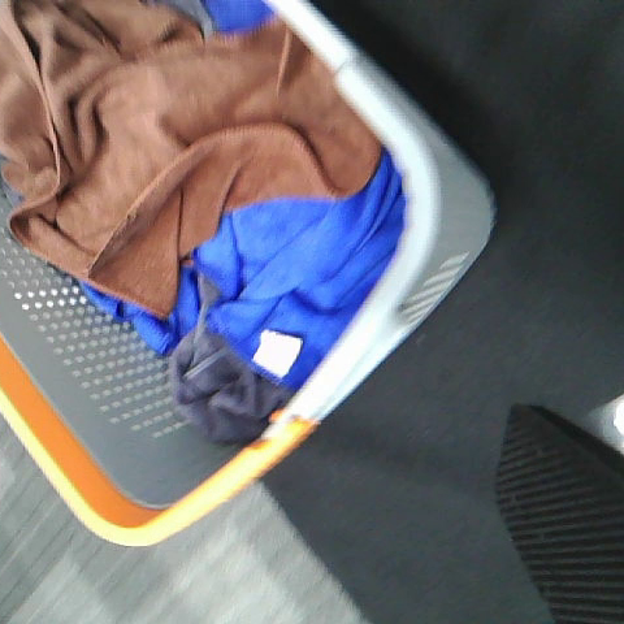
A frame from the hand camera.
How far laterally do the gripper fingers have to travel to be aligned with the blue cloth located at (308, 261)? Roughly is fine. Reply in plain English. The lateral move that lines the hand up with the blue cloth located at (308, 261) is 4 cm to the right.
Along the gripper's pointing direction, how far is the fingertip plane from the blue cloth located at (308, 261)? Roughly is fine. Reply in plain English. The gripper's remaining advance to be level with the blue cloth located at (308, 261) is 26 cm.
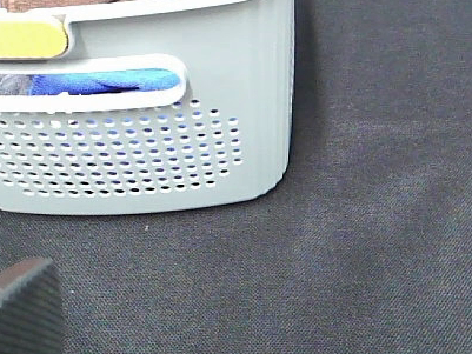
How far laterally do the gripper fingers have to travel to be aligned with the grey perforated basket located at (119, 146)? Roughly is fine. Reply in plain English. The lateral move that lines the hand up with the grey perforated basket located at (119, 146) is 10 cm to the left.
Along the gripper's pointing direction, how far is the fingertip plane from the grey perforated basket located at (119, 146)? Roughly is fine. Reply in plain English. The gripper's remaining advance to be level with the grey perforated basket located at (119, 146) is 24 cm.
